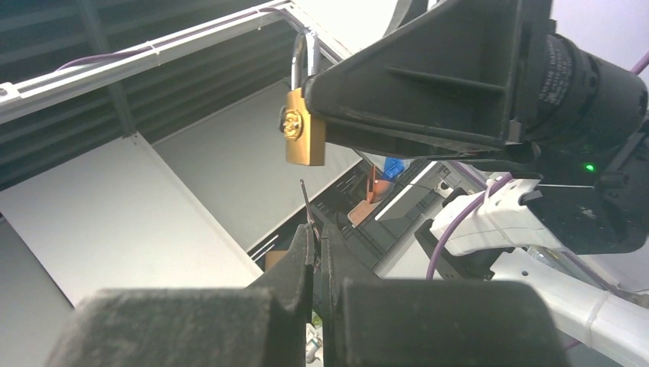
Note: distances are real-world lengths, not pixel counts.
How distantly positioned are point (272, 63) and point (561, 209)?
3124 millimetres

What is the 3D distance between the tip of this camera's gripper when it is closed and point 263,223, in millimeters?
2456

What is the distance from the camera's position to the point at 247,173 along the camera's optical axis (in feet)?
8.890

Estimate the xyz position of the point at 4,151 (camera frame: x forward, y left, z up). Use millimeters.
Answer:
(1826, 1783, 200)

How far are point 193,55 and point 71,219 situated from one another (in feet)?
4.366

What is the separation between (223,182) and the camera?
2610 millimetres

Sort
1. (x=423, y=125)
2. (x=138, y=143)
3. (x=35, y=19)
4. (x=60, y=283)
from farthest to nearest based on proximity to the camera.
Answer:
(x=138, y=143)
(x=60, y=283)
(x=35, y=19)
(x=423, y=125)

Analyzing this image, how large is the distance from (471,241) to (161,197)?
224.4 cm

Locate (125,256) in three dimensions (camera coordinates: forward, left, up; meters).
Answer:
(1.996, 1.212, -0.422)

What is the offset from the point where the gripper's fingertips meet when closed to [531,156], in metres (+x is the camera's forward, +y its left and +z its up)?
(0.087, -0.150, 0.041)

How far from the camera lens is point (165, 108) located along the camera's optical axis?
2455mm

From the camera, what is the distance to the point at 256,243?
2.455 meters

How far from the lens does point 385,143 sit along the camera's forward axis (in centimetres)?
17.8

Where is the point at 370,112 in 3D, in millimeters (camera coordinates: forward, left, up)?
(128, -18, 29)

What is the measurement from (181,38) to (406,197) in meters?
0.662

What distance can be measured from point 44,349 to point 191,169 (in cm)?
138.5

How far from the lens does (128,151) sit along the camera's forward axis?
7.596ft

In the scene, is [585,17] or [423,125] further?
[585,17]

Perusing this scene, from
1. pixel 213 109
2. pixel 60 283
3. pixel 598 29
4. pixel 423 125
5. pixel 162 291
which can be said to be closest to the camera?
pixel 162 291

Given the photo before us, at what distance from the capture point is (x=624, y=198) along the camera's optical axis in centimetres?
20.8

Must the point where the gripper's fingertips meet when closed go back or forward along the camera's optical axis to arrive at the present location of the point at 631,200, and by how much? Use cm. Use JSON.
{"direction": "forward", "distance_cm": 5.9}

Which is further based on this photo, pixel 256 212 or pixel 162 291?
pixel 256 212

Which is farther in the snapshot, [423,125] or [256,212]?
[256,212]

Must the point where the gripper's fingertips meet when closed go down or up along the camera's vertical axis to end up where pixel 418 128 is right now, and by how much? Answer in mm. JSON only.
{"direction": "up", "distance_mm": 42}

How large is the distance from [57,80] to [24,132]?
1878 mm

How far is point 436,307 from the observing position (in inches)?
1.28

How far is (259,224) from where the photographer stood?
2.538 metres
